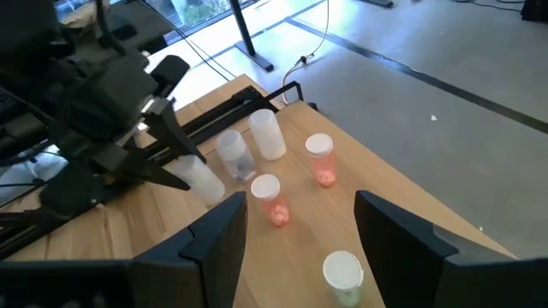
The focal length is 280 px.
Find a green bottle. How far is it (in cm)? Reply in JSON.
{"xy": [343, 275], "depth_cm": 18.6}
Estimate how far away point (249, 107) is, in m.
0.68
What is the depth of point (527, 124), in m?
1.45
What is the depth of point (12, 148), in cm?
76.9
